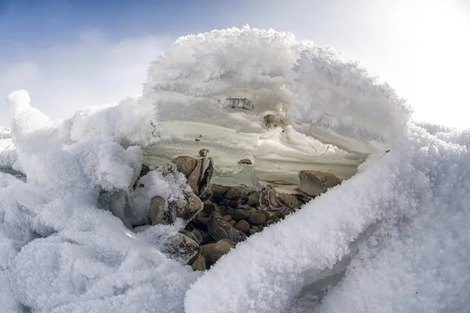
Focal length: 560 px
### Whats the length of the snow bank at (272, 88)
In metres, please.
1.08

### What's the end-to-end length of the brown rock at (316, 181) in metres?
0.19

